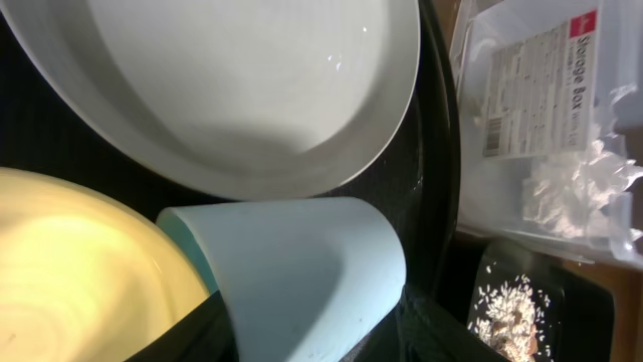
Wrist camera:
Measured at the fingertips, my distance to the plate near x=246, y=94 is 10.4 centimeters.
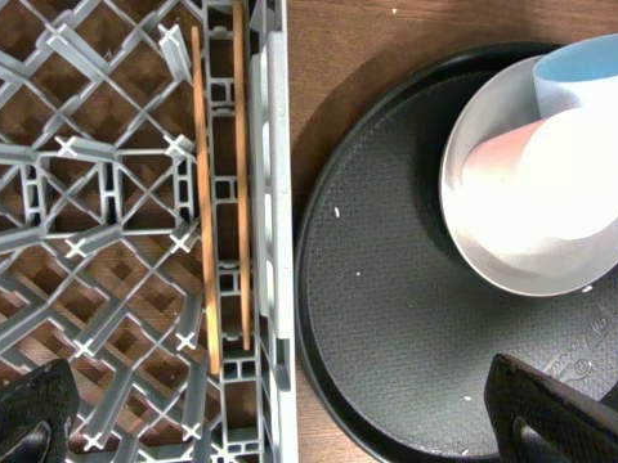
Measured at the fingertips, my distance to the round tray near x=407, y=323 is 27.1 centimeters.
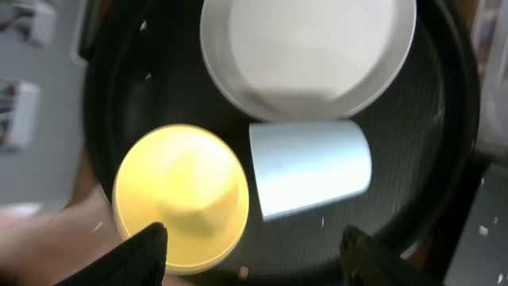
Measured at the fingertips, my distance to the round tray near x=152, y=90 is 22.6 centimeters.
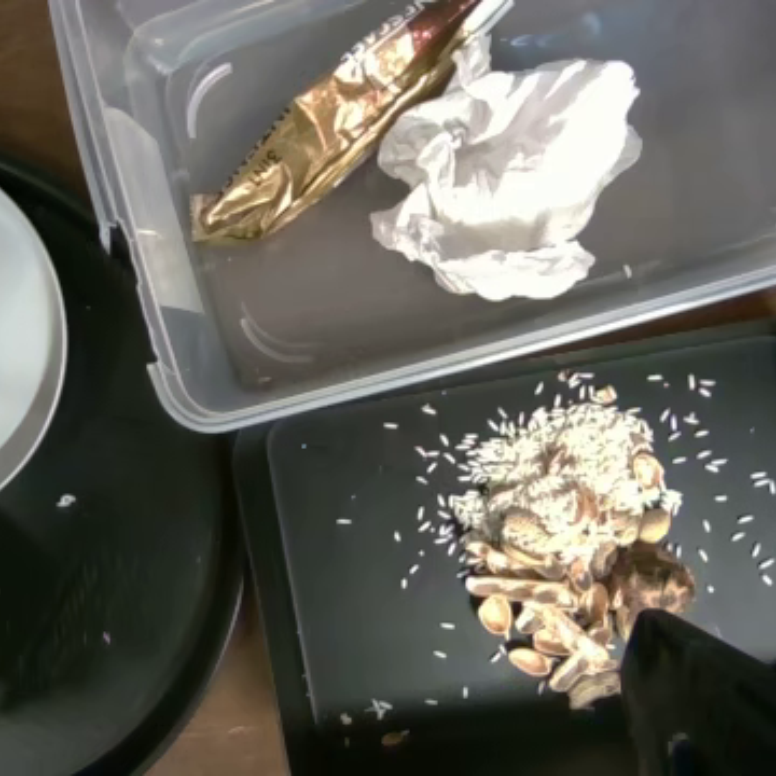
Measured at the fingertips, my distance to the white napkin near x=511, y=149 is 23.7 centimeters.
